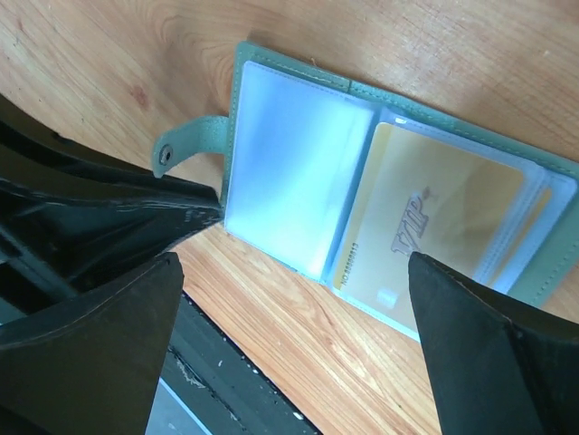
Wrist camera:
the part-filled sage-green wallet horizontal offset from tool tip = Right 4cm.
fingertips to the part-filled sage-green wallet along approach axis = 3cm.
